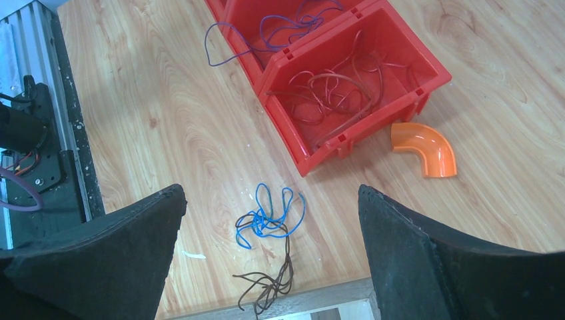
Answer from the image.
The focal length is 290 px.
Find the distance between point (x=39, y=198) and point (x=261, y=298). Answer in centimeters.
About 37.8 cm apart.
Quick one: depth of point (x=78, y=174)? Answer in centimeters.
Looks like 45.6 cm.
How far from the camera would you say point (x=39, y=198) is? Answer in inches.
Its depth is about 17.2 in.
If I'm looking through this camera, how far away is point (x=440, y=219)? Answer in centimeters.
It's roughly 31.9 cm from the lens.
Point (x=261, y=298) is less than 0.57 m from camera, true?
Yes.
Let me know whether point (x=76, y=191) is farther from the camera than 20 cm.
Yes.
